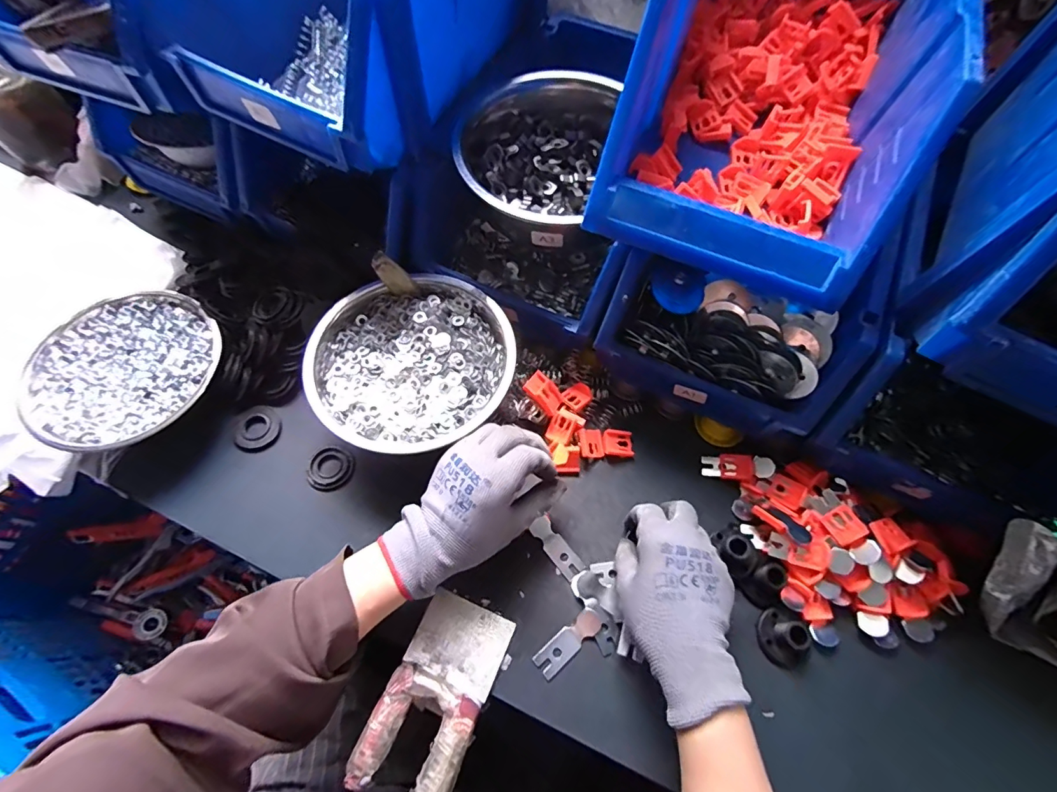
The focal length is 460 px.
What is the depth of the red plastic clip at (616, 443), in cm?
45.6
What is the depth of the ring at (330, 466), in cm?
44.1
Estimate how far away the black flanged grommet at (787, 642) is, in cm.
37.6
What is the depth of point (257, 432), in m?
0.457
